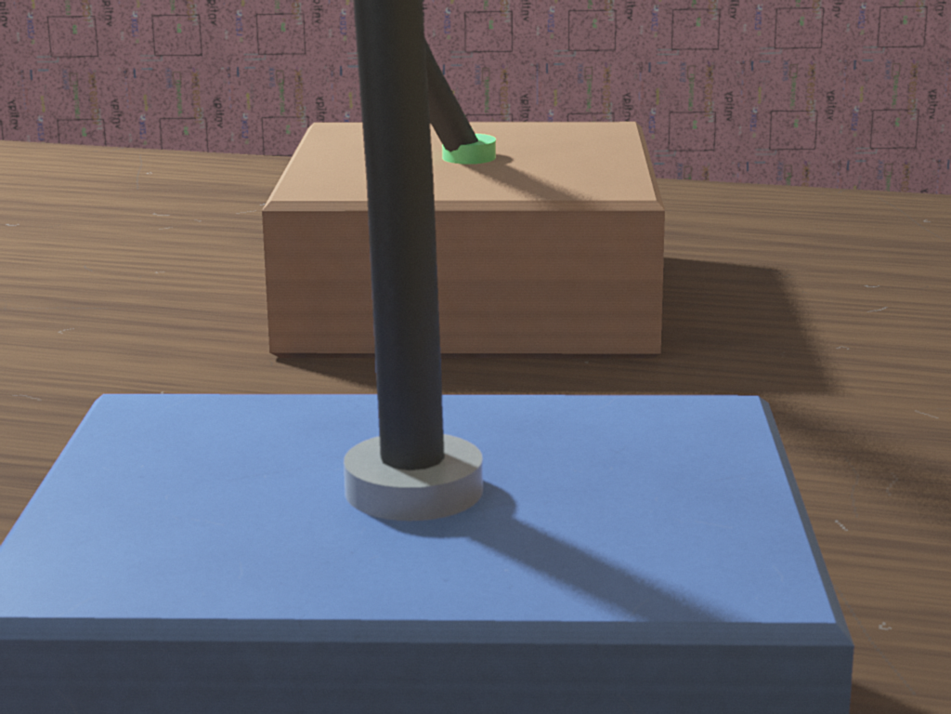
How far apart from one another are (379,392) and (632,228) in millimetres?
187

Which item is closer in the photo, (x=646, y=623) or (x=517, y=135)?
(x=646, y=623)

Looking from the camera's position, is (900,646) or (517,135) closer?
(900,646)

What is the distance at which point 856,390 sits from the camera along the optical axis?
40.2cm

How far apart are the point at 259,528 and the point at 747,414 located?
82 mm

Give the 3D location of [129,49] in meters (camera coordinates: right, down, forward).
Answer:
(-0.652, -0.579, 3.205)

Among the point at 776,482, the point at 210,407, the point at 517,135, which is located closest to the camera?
the point at 776,482

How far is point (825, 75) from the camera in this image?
10.631 feet

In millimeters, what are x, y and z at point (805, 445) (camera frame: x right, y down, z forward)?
(72, 19, 371)

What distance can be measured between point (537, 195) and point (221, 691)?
8.95 inches

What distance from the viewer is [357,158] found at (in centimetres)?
45.3

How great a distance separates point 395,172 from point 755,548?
2.69 inches

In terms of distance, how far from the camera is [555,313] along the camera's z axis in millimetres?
419

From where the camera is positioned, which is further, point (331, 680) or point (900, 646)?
point (900, 646)

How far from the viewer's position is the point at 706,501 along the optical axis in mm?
236

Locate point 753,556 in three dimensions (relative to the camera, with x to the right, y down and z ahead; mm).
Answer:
(36, 26, 220)

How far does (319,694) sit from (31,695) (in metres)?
0.036

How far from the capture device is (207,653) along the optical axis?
0.206m

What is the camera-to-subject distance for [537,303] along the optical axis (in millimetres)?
418

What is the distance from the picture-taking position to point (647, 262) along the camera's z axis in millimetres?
413

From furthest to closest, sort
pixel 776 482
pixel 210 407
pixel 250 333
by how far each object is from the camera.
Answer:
1. pixel 250 333
2. pixel 210 407
3. pixel 776 482

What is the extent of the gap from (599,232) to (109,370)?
125 millimetres

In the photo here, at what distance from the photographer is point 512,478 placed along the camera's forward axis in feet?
0.801
